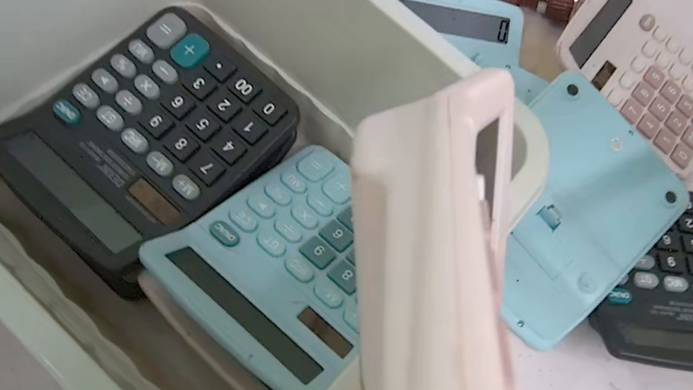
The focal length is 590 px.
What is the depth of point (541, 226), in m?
0.363
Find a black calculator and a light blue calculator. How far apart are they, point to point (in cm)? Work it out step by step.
Black calculator: pixel (169, 122), depth ≈ 35.3 cm
Light blue calculator: pixel (257, 268), depth ≈ 32.5 cm
Gap in the image plane ≈ 10.1 cm
Depth gap = 35.3 - 32.5 = 2.8 cm
Total distance = sqrt(gap in the image plane^2 + depth gap^2) = sqrt(10.1^2 + 2.8^2) = 10.5 cm
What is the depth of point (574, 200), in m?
0.373
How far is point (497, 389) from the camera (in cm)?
6.9
